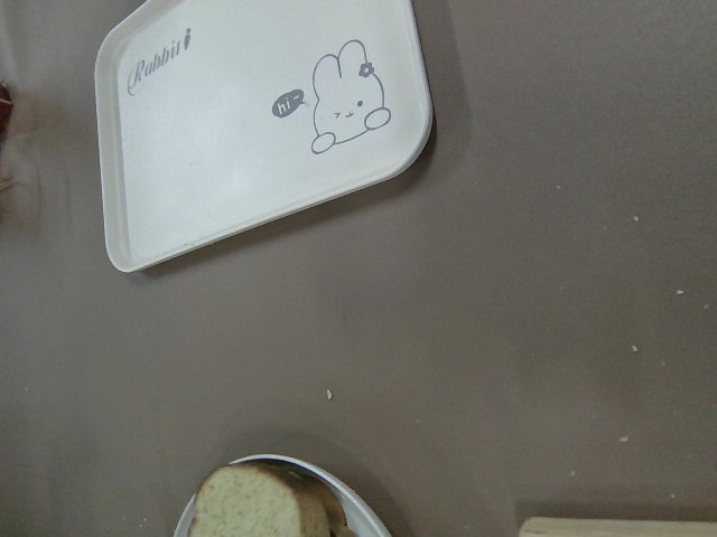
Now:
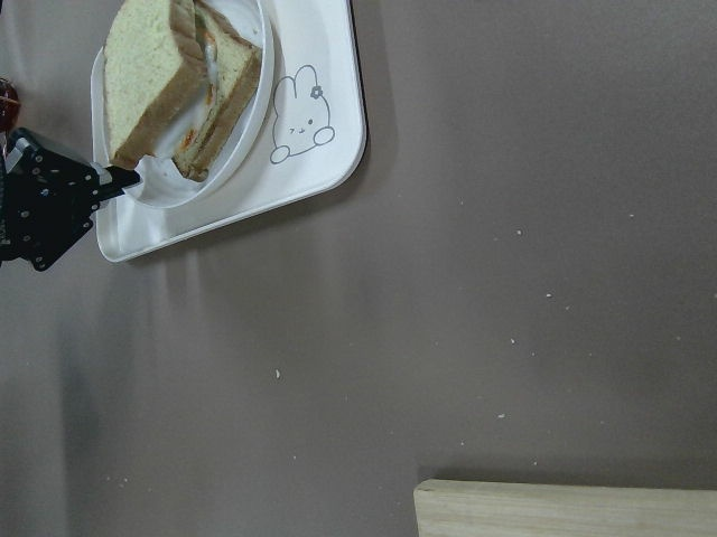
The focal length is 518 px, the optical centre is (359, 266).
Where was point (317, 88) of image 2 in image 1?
[367, 66]
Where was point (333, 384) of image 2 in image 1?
[399, 405]
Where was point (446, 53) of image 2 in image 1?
[529, 15]
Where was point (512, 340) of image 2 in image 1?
[634, 348]
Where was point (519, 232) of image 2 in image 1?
[635, 218]
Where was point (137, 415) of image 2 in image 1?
[156, 445]
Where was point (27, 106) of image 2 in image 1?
[20, 107]
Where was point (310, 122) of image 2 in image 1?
[360, 104]
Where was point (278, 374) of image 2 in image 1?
[329, 394]
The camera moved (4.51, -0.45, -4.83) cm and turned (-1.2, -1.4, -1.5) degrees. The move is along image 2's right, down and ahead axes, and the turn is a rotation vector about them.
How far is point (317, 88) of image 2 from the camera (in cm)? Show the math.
Same point in image 1: (367, 66)
Lens distortion: small
Corrected for the turn = (367, 66) rotated by (1.2, 1.4, 1.5) degrees = (385, 54)
Parallax in x = 385 - 317 = 68 px
Pixels from centre = 385 - 359 = 26 px
Depth = (focal length * move right - pixels from centre * move ahead) / parallax = (518 * 4.51 - 26 * (-4.83)) / 68 = (2336.18 - (-125.58)) / 68 = 2461.76 / 68 = 36.2 cm
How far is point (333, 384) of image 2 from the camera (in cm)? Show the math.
Same point in image 1: (399, 405)
Lens distortion: small
Corrected for the turn = (399, 405) rotated by (1.2, 1.4, 1.5) degrees = (408, 395)
Parallax in x = 408 - 333 = 75 px
Pixels from centre = 408 - 359 = 49 px
Depth = (focal length * move right - pixels from centre * move ahead) / parallax = (518 * 4.51 - 49 * (-4.83)) / 75 = (2336.18 - (-236.67)) / 75 = 2572.85 / 75 = 34.3 cm
